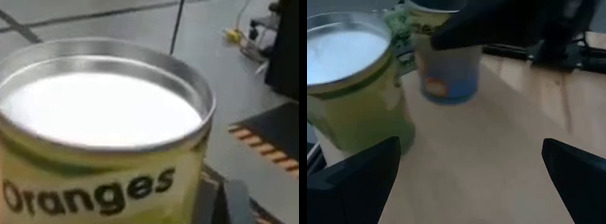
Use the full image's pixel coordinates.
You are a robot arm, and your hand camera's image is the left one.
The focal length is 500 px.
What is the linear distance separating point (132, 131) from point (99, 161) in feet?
0.055

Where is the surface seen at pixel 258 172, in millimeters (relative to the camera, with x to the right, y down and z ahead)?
(422, 239, 1993)

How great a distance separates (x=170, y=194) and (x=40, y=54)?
0.061 meters

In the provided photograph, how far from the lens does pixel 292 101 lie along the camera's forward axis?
2.542 metres

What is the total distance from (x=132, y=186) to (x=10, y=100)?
1.66 inches

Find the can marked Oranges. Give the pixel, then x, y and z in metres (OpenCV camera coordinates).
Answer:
(99, 152), at (-0.013, 0.010, 0.122)

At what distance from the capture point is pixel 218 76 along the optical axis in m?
2.735

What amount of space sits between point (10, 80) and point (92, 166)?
0.041 metres

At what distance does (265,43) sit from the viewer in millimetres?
3051

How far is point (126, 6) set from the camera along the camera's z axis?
3.491 m

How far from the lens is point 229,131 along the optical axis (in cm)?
225.0

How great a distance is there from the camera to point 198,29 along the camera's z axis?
129.85 inches

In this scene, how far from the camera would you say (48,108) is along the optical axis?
0.452ft

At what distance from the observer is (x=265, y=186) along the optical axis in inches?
75.94

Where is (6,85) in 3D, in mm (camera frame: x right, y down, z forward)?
(-42, -8, 141)
